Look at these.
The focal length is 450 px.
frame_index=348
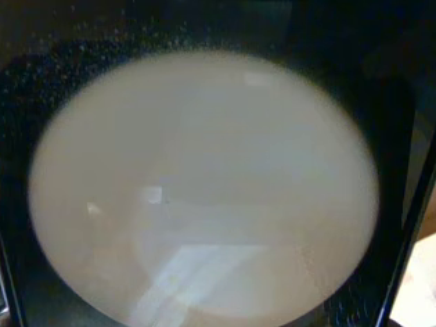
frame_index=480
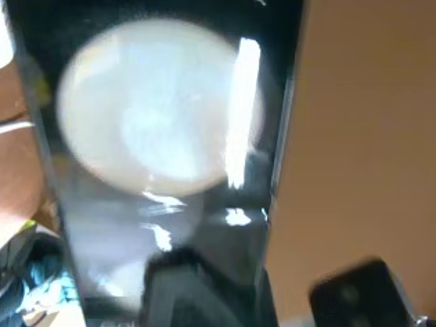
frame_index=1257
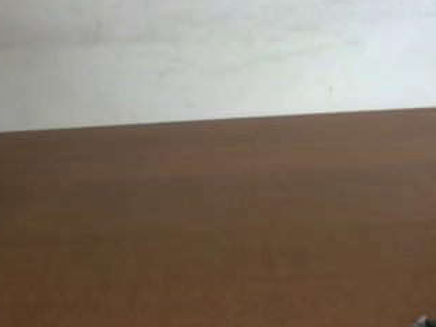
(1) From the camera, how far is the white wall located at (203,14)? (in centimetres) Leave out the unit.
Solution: 55.9
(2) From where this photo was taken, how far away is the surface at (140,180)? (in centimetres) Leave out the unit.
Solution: 48.7
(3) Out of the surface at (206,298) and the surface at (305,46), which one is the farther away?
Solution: surface at (305,46)
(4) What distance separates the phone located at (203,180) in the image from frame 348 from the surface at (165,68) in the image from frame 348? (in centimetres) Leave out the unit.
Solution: 1.9
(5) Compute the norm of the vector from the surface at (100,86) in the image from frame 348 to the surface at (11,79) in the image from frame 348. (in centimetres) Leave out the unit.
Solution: 1.3
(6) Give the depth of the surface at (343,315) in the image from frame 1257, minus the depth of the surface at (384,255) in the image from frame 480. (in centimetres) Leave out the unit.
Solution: -51.3
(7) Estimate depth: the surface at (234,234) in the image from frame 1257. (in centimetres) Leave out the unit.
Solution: 39.2
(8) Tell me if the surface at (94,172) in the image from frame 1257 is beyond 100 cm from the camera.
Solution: No.
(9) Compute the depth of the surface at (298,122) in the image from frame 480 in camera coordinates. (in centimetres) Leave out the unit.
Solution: 76.0
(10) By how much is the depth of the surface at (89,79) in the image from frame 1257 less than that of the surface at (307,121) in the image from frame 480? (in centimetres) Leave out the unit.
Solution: 16.0
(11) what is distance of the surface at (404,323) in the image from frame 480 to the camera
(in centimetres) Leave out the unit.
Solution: 19.6
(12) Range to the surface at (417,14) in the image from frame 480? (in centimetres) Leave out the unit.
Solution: 68.2
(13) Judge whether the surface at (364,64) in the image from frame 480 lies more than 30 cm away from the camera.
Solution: Yes.
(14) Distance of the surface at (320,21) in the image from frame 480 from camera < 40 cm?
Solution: No.
